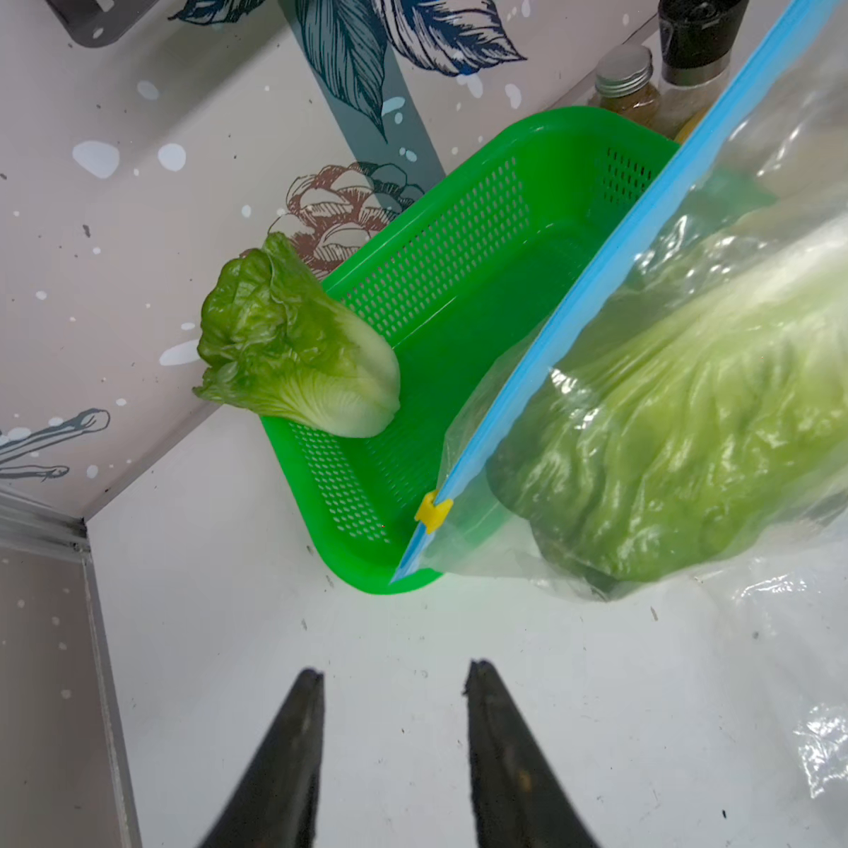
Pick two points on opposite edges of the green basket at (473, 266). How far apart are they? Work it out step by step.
True size ≈ 39.7 cm
Edge pixels: (316, 547), (559, 109)
Size in pixels = sqrt((559 - 316)^2 + (547 - 109)^2) = 501 px
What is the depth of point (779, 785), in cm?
27.2
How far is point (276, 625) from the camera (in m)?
0.429
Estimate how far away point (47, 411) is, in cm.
52.2
